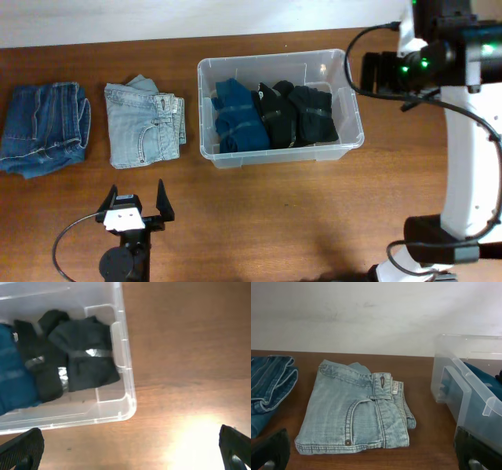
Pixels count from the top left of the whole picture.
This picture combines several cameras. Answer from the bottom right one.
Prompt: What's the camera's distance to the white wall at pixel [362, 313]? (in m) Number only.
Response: 0.567

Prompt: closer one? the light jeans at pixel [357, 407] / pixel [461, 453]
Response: pixel [461, 453]

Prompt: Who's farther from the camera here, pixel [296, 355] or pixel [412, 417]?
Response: pixel [296, 355]

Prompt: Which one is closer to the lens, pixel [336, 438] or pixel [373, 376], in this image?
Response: pixel [336, 438]

